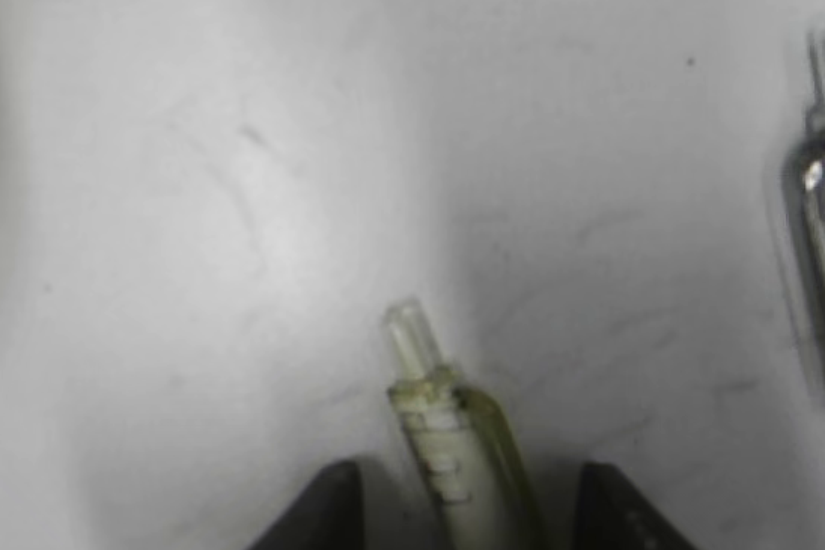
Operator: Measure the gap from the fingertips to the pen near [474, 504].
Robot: About 0.006 m.
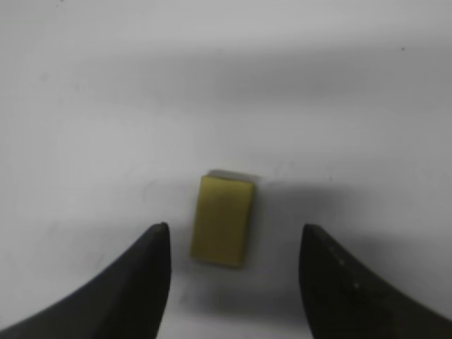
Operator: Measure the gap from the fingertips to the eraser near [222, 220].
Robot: About 0.015 m.
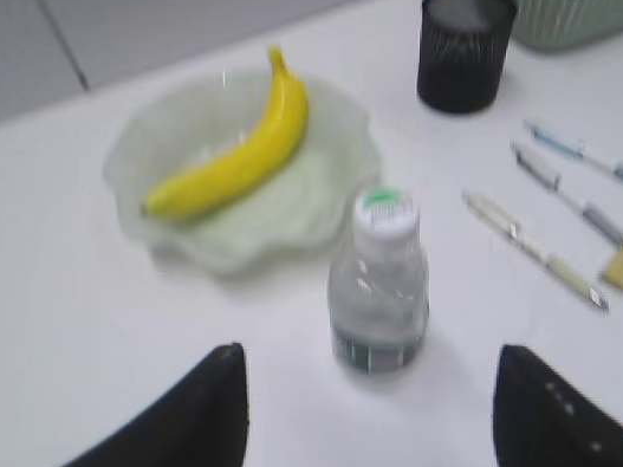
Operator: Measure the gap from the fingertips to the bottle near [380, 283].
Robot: About 0.174 m.
